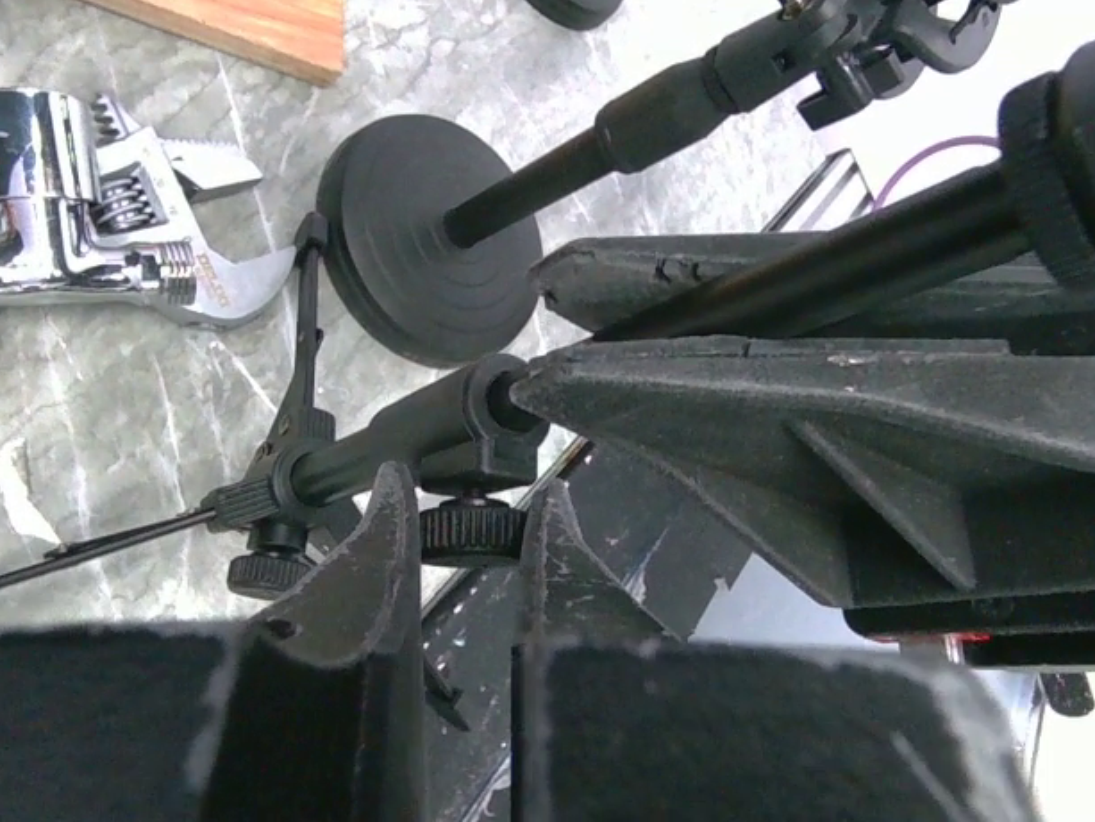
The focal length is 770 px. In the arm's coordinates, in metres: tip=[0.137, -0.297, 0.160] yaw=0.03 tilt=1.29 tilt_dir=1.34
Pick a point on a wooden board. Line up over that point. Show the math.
Wooden board: at (259, 9)
Where the gripper would land: (491, 488)
Error right in the picture: about -0.015 m
Error up in the picture: about 0.195 m
Picture right, in the arm's axes = (cos(yaw), sin(yaw)) = (cos(0.03), sin(0.03)) = (1.000, 0.030)
Picture up, in the arm's axes = (-sin(yaw), cos(yaw)) = (-0.030, 1.000)
Move = error right * picture right + error up * picture up = -0.015 * (1.000, 0.030) + 0.195 * (-0.030, 1.000) = (-0.021, 0.195) m
Target = tip + move = (0.137, -0.297) + (-0.021, 0.195) = (0.116, -0.102) m
Length of the move = sqrt((-0.021)^2 + 0.195^2) = 0.196 m
Already lined up (within 0.02 m)? 0.196 >= 0.02, so no
